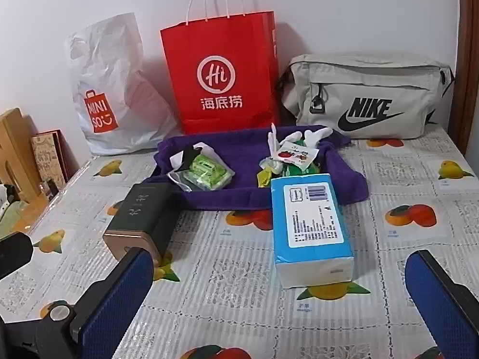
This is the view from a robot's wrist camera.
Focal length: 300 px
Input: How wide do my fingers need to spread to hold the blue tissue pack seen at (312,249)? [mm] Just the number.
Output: 86
